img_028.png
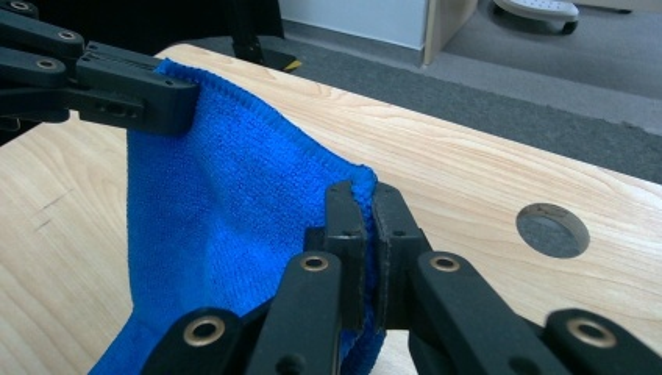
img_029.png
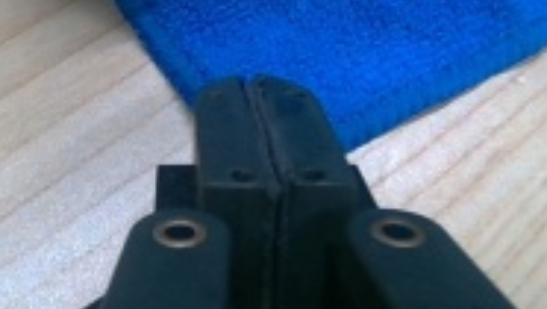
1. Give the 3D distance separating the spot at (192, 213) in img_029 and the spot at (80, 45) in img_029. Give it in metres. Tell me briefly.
It comes to 0.061 m.
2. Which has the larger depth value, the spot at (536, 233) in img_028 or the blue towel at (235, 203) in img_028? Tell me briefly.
Probably the spot at (536, 233) in img_028.
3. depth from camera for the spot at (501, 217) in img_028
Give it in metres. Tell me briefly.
0.269 m.
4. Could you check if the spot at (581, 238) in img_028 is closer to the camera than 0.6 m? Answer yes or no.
Yes
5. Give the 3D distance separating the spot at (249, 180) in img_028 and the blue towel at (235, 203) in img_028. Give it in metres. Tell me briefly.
About 0.010 m.
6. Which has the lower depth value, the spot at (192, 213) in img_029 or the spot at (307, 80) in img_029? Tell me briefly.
the spot at (192, 213) in img_029
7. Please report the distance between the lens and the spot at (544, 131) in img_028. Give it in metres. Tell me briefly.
Close to 1.122 m.
